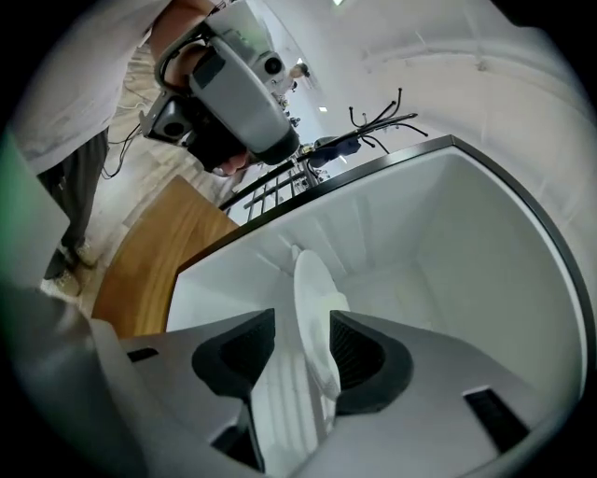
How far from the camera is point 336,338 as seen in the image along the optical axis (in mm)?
88

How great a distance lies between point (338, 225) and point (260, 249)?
0.09m

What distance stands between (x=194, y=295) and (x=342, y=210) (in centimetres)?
24.8

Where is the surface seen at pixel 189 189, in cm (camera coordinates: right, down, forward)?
(-29.5, -13.6, 31.1)

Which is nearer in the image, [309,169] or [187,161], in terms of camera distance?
[309,169]

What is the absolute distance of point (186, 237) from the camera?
0.26 meters

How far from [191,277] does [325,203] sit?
0.21m

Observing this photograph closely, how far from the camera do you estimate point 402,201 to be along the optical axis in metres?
0.14

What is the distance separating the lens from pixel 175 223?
0.25 m

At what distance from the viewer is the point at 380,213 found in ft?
0.49

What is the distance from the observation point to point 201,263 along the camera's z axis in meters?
0.16

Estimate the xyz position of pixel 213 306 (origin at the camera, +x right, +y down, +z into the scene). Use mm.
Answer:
(-148, 115, 206)

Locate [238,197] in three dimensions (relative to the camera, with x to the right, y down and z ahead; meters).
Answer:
(-0.375, -0.257, 0.801)

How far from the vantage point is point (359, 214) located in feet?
0.48

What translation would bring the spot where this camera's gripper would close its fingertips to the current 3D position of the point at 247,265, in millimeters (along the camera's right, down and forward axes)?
(-61, -19, 69)

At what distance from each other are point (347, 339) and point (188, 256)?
32.0 centimetres

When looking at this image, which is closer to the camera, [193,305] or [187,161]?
[193,305]

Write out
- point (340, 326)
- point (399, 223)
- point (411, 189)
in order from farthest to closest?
point (399, 223) → point (411, 189) → point (340, 326)

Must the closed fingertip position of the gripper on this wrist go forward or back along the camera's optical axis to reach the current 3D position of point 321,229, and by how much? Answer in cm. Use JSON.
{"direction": "forward", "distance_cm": 4.8}

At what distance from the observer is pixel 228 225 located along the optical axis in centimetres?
40.8

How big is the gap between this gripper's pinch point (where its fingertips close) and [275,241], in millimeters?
72

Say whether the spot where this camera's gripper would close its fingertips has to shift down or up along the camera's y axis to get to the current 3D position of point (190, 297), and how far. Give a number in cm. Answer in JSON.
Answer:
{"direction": "down", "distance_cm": 3.8}

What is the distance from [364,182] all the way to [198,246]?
345mm

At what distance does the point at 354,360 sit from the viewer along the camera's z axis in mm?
68

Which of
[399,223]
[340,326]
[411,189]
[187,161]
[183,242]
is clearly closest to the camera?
[340,326]

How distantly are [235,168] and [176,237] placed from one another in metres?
0.26

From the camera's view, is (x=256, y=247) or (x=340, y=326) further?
(x=256, y=247)
